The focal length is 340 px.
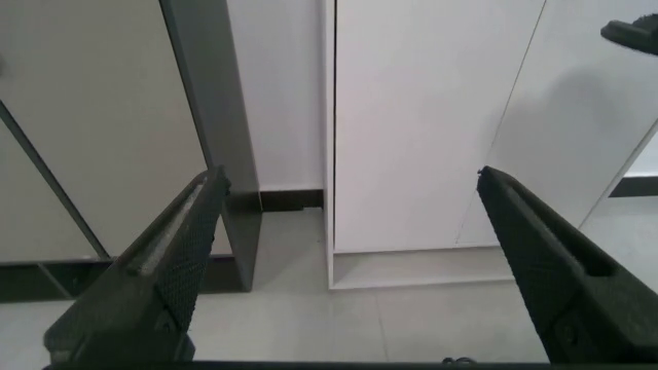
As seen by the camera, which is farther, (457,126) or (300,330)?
(300,330)

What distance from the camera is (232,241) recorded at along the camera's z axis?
62.6 centimetres

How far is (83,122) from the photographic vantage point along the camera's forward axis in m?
0.454

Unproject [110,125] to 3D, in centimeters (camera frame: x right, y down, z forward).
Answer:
(-30.0, -8.9, 45.9)

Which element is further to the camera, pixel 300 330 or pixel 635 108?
pixel 300 330

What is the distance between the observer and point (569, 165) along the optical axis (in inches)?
21.27

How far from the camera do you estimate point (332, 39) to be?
39.9 cm

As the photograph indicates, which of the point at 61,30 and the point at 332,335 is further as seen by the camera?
the point at 332,335

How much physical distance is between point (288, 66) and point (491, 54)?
40.5cm

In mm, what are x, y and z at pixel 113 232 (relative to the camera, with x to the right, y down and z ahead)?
(-381, 75, 590)

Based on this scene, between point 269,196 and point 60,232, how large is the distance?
1.470 ft

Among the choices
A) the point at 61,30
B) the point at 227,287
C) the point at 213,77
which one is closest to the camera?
the point at 61,30

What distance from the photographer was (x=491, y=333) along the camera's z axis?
0.667 meters

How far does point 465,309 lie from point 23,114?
824 millimetres

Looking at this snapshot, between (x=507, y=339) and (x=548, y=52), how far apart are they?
532 millimetres

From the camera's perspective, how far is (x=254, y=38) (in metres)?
0.651

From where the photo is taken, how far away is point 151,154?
0.490m

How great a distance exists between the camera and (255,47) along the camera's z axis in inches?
26.08

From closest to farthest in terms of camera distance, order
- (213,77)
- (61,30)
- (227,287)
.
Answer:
(61,30) → (213,77) → (227,287)

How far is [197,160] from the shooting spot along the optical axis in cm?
50.1

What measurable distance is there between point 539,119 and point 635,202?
716 millimetres

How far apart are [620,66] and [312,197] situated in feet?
2.183

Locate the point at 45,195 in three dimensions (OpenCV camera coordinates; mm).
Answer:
(-452, 8, 530)
